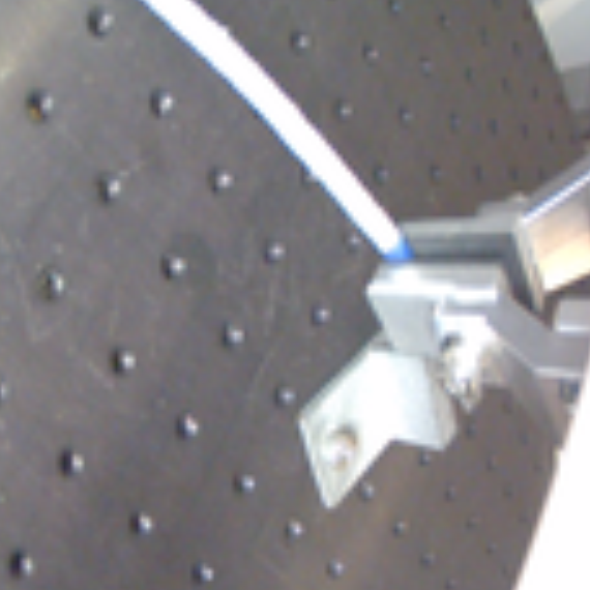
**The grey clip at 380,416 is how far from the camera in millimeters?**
197

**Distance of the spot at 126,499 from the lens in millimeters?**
141

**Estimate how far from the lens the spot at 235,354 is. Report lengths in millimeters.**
163

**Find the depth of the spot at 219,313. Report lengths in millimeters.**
159

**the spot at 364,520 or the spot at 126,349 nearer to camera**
spot at 126,349

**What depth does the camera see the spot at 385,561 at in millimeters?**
206

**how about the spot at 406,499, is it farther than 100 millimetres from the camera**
Yes

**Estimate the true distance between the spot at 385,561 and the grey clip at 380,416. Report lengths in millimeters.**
48

